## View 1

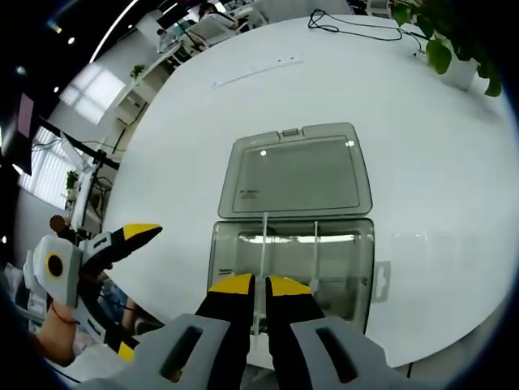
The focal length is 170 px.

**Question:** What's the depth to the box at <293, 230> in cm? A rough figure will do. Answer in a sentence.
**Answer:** Its depth is about 19 cm.

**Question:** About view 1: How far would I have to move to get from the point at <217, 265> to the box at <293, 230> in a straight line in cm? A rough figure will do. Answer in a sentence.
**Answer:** I'd say 9 cm.

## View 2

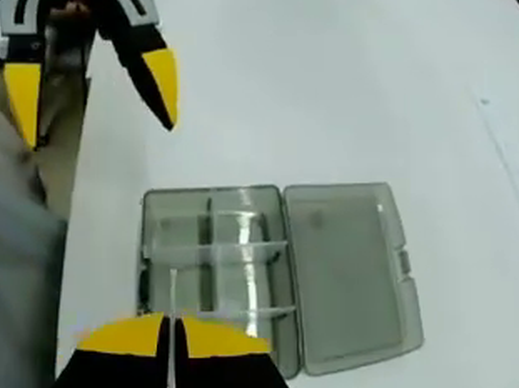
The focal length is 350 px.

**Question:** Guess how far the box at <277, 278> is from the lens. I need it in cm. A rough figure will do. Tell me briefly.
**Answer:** Roughly 30 cm.

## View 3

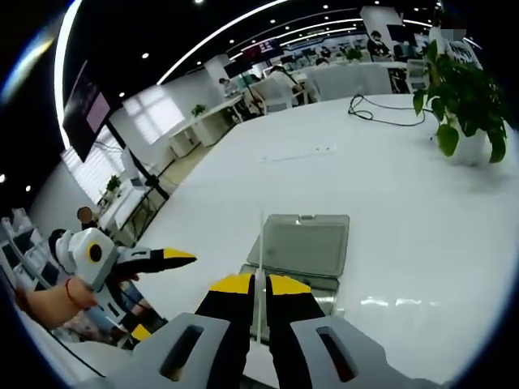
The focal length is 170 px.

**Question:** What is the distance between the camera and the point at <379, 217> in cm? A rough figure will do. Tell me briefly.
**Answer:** Looks like 27 cm.

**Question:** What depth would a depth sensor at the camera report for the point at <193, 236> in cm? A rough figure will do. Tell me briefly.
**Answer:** Roughly 47 cm.

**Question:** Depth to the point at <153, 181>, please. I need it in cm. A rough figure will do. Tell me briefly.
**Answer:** Somewhere near 86 cm.

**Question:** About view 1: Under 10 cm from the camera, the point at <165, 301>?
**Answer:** No.

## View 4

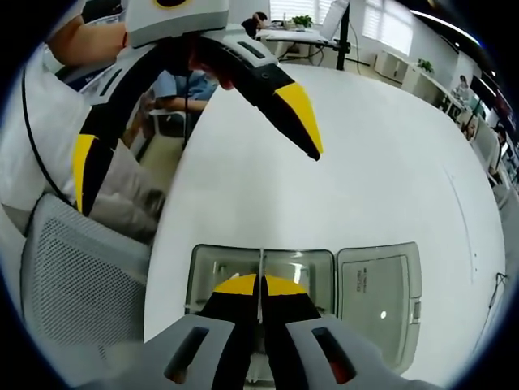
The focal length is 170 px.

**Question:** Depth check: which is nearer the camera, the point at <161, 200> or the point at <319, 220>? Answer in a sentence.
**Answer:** The point at <319, 220> is nearer.

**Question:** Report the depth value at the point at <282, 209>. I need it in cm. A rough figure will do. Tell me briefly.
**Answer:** Around 20 cm.

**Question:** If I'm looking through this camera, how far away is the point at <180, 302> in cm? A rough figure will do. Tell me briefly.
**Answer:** Roughly 15 cm from the viewpoint.

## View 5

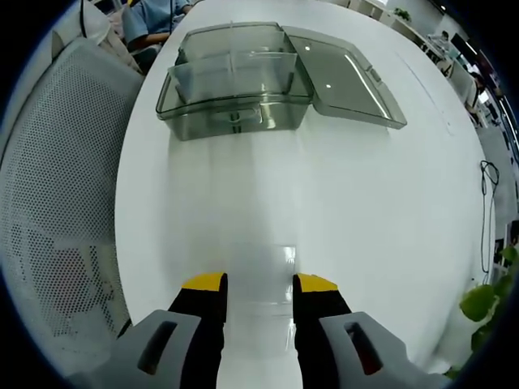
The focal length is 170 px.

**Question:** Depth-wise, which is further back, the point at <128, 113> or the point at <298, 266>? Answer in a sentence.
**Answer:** The point at <128, 113> is the farther one.

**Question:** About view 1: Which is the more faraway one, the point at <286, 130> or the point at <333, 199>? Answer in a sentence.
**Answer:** That would be the point at <286, 130>.

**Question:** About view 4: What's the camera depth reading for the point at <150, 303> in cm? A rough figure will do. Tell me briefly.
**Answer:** Close to 14 cm.

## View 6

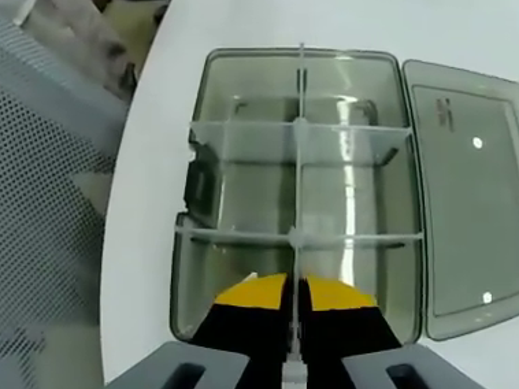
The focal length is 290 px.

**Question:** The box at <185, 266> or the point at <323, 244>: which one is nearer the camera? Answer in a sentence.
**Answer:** The box at <185, 266> is closest.

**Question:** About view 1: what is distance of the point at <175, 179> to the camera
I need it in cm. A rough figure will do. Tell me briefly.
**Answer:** Maybe 32 cm.

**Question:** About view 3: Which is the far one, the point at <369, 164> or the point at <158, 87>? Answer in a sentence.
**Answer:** It would be the point at <158, 87>.

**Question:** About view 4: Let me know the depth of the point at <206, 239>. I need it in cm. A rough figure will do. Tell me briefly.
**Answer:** Looks like 18 cm.

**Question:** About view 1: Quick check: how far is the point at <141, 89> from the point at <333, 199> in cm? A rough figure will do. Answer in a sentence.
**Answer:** My estimate is 408 cm.

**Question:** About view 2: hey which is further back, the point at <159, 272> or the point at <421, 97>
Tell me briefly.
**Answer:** the point at <421, 97>

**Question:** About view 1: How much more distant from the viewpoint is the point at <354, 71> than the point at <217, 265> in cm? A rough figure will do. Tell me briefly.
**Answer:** 6 cm behind.

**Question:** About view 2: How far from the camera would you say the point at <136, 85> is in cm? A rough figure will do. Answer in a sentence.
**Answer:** The camera is 20 cm from the point at <136, 85>.

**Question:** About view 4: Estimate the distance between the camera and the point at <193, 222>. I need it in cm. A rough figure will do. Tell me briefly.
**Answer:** Looks like 19 cm.

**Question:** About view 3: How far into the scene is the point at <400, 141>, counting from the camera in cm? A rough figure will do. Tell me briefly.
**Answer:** Looks like 37 cm.

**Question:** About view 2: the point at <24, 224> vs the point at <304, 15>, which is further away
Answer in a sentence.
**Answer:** I think the point at <304, 15>.

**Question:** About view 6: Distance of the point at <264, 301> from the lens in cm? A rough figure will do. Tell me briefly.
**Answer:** Close to 9 cm.

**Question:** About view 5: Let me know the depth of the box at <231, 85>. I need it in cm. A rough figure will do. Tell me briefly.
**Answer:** Depth: 16 cm.

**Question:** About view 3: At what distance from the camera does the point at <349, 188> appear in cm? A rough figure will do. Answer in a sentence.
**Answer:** It's 35 cm away.

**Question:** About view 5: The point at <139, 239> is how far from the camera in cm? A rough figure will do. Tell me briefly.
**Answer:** Roughly 12 cm.

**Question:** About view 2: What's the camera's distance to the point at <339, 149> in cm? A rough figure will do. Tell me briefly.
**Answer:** Approximately 39 cm.

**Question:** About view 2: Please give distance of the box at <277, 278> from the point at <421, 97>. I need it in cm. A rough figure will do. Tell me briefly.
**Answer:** Around 34 cm, point to point.

